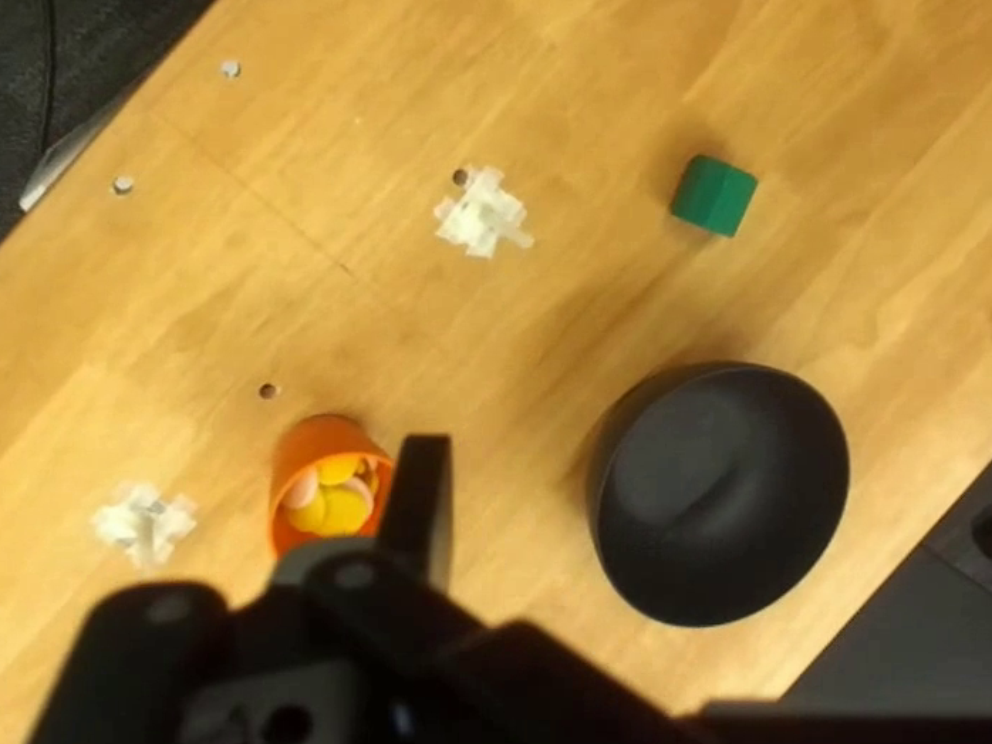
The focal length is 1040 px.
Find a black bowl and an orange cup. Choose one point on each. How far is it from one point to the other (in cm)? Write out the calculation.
Black bowl: pixel (719, 463), depth ≈ 68.5 cm
Orange cup: pixel (321, 438), depth ≈ 54.1 cm
Gap in the image plane ≈ 23.4 cm
Depth gap = 68.5 − 54.1 = 14.4 cm
Distance = √(gap in the image plane² + depth gap²) = √(23.4² + 14.4²) = 27.5 cm
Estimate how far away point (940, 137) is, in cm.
66.9
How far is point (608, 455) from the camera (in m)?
0.604
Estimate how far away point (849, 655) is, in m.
1.170
